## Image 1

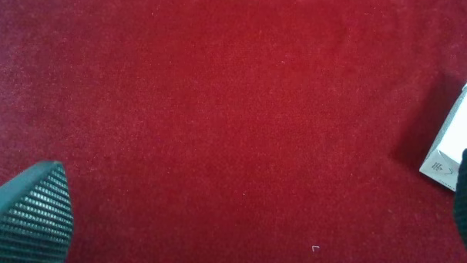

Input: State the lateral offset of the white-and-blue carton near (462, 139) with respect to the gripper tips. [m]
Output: right: 0.162
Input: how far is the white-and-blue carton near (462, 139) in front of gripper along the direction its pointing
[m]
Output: 0.213
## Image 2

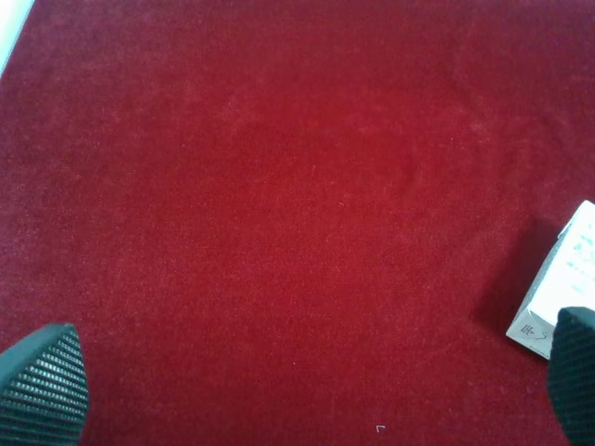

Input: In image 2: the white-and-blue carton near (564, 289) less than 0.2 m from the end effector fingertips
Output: Nope.
